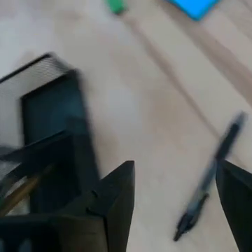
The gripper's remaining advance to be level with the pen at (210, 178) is 9.4 centimeters.
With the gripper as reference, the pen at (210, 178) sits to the right.
